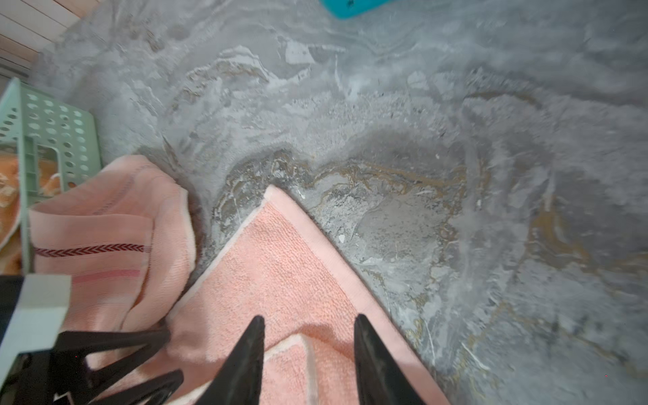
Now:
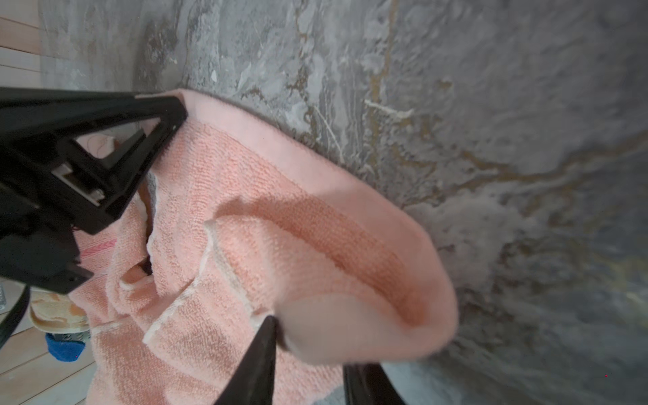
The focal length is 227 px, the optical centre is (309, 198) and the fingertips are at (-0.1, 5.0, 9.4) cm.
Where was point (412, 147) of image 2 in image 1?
[483, 386]
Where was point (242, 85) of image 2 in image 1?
[368, 264]
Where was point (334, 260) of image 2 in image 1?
out of view
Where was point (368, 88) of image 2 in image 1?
[466, 338]
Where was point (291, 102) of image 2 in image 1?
[407, 305]
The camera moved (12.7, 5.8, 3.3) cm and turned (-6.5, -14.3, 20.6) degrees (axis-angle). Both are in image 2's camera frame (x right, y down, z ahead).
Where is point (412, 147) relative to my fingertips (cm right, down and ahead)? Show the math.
Match in image 1: (483, 386)
Lens distortion: small
Corrected for the turn = (483, 386) rotated by (6.5, 14.3, -20.6) degrees = (646, 298)
Parallax in x = 646 − 412 = 234 px
Pixels from centre = 646 − 309 = 337 px
Depth = (focal length × move right − pixels from centre × move ahead) / parallax = (227 × 12.7 − 337 × 3.3) / 234 = (2882.9 − 1112.1) / 234 = 1770.8 / 234 = 7.6 cm
Right of the camera = (x − centre x) × depth / focal length = (412 − 309) × 7.6 / 227 = 3.4 cm
Down from the camera = (y − centre y) × depth / focal length = (147 − 198) × 7.6 / 227 = -1.7 cm
Offset = (right, down, depth) − fingertips = (3.4, -1.7, 7.6) − (-0.1, 5.0, 9.4) = (3.5, -6.7, -1.8) cm
Between the fingers? no
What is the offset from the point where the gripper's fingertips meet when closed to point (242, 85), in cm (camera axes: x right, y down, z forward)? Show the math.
Match in image 1: (368, 264)
Lens distortion: small
Corrected for the turn = (368, 264) rotated by (6.5, 14.3, -20.6) degrees = (448, 205)
Parallax in x = 448 − 242 = 206 px
Pixels from centre = 448 − 309 = 139 px
Depth = (focal length × move right − pixels from centre × move ahead) / parallax = (227 × 12.7 − 139 × 3.3) / 206 = (2882.9 − 458.7) / 206 = 2424.2 / 206 = 11.8 cm
Right of the camera ≈ -3.4 cm
Down from the camera ≈ -5.5 cm
Offset = (right, down, depth) − fingertips = (-3.4, -5.5, 11.8) − (-0.1, 5.0, 9.4) = (-3.3, -10.5, 2.4) cm
Between the fingers? no
